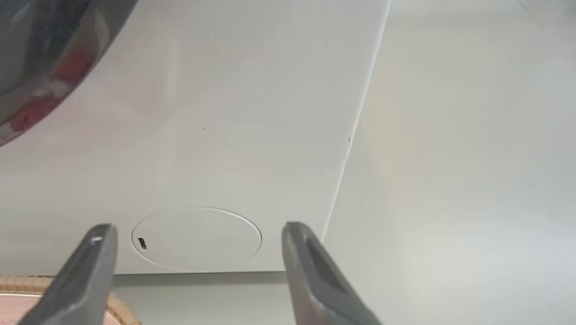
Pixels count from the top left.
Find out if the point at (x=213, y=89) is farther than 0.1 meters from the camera Yes.
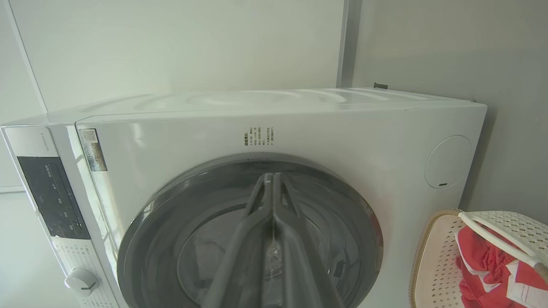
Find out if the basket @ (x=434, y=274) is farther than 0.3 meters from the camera Yes.
